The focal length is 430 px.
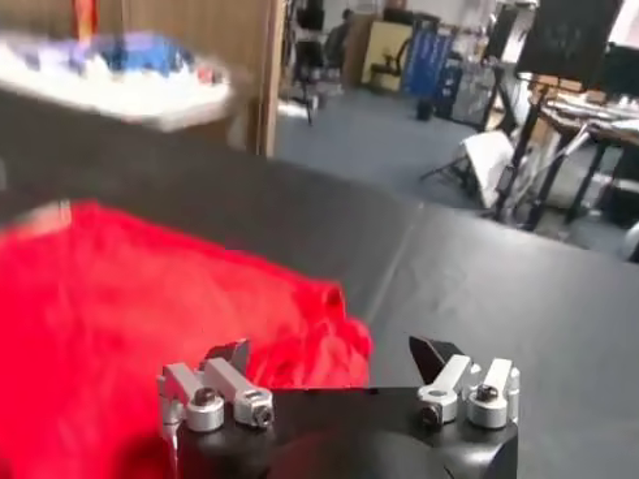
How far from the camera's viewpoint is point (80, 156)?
2.042ft

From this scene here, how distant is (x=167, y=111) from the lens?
903mm

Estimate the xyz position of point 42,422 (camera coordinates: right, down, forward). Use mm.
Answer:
(-134, 88, 201)

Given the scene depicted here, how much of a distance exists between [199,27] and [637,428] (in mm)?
1506

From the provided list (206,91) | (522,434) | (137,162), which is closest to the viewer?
(522,434)

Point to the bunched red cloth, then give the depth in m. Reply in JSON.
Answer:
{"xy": [87, 326], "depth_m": 0.256}

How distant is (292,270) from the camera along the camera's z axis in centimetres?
40.2

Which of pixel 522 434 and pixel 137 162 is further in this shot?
pixel 137 162

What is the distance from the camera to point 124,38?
1427mm

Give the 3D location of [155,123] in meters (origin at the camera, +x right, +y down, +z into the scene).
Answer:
(-0.342, -0.242, 0.888)

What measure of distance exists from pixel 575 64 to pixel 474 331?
6.086ft

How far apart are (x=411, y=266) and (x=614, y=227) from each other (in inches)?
119.07

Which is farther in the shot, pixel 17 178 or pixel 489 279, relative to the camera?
pixel 17 178

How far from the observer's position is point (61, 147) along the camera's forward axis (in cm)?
65.1

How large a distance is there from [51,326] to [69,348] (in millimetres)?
25

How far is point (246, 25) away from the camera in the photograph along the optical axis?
4.529 ft

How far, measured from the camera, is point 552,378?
30.5 centimetres

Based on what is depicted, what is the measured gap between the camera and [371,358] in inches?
11.98
